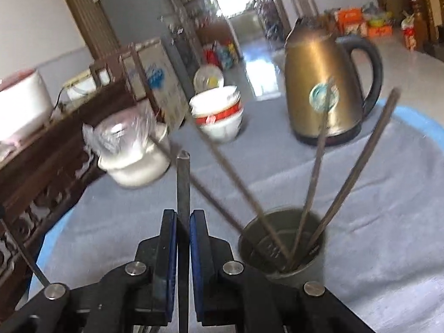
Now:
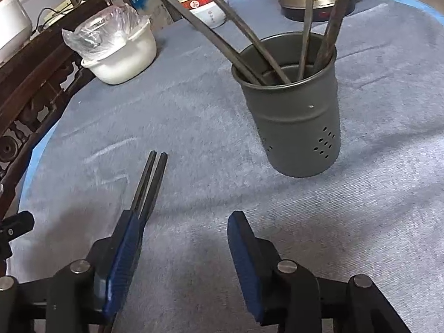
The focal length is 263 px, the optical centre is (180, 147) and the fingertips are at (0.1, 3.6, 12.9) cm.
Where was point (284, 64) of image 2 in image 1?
[283, 228]
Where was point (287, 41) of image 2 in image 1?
[287, 213]
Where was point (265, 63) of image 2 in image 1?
[265, 232]
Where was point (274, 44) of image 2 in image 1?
[276, 215]
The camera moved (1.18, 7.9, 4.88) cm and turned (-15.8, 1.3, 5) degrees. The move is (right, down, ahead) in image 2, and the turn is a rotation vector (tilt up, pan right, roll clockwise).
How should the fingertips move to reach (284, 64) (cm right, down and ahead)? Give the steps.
In image 1: (283, 228)
Lens distortion: too large to triangulate
Depth by eye ≈ 20.7 cm
Right of the camera ≈ 9.0 cm
Down from the camera ≈ -7.2 cm
From the fingertips = (right, down, depth) − fingertips = (9.0, -7.2, 20.7) − (0.1, 3.6, 12.9) = (8.9, -10.8, 7.8) cm
Between the fingers? no
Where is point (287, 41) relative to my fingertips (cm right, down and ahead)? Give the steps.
In image 1: (287, 213)
Lens distortion: too large to triangulate
Depth by eye ≈ 19.5 cm
Right of the camera ≈ 9.0 cm
Down from the camera ≈ -8.9 cm
From the fingertips = (right, down, depth) − fingertips = (9.0, -8.9, 19.5) − (0.1, 3.6, 12.9) = (8.9, -12.5, 6.6) cm
Between the fingers? no
